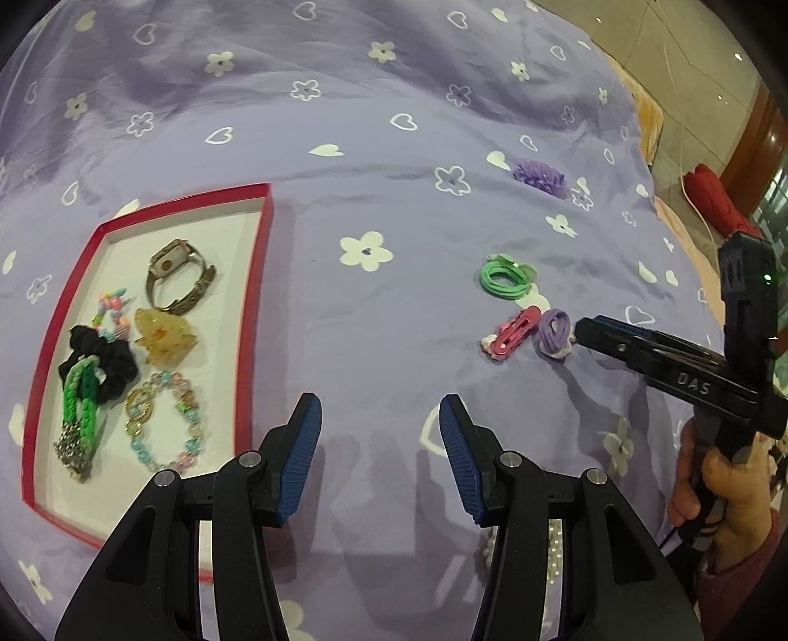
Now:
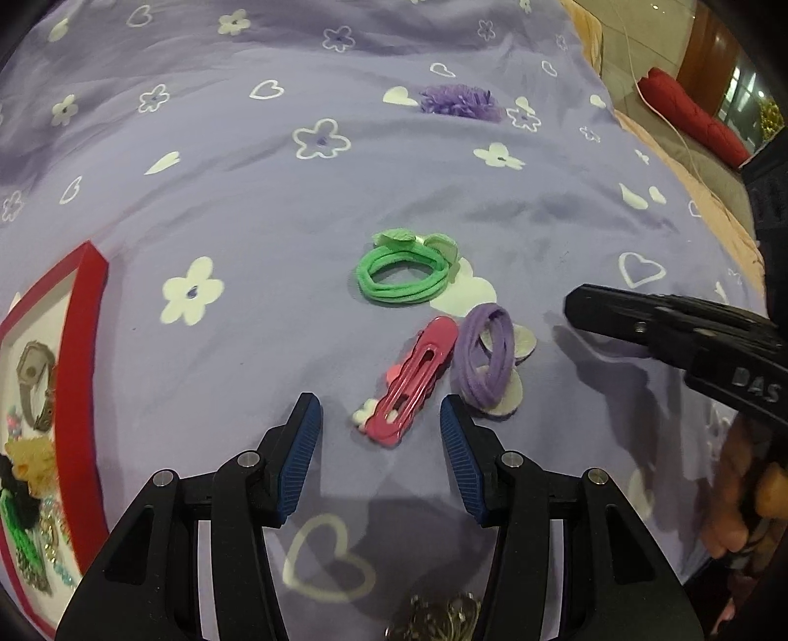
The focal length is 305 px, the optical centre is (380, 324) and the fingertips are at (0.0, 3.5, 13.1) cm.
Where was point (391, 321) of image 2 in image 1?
[495, 304]
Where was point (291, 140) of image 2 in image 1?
[432, 173]
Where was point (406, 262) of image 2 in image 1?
[506, 274]
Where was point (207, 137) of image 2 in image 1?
[363, 144]
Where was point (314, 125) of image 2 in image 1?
[450, 168]
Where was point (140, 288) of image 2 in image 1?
[315, 235]
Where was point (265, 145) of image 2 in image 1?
[415, 170]
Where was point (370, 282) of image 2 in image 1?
[489, 278]
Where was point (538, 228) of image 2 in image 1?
[578, 277]
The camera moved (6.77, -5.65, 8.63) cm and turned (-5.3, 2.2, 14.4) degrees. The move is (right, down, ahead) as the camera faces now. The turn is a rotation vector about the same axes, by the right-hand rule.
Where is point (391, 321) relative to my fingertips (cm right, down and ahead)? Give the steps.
In image 1: (495, 304)
Lens distortion: too large to triangulate
Depth by eye ≈ 14.2 cm
Right of the camera = (x - centre x) × depth / focal length = (391 - 380) × 14.2 / 305 = 0.5 cm
Down from the camera = (y - centre y) × depth / focal length = (321 - 324) × 14.2 / 305 = -0.1 cm
From the fingertips = (right, down, depth) - fingertips = (0.5, -0.1, 14.2) - (0.0, 3.5, 13.1) = (0.5, -3.6, 1.1) cm
Is that point where the fingertips would close? no
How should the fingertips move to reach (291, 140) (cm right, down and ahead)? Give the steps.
In image 1: (432, 173)
Lens distortion: too large to triangulate
Depth by eye ≈ 19.5 cm
Right of the camera ≈ -6.8 cm
Down from the camera ≈ -14.0 cm
From the fingertips = (right, down, depth) - fingertips = (-6.8, -14.0, 19.5) - (0.0, 3.5, 13.1) = (-6.8, -17.5, 6.4) cm
Is that point where the fingertips would close? no
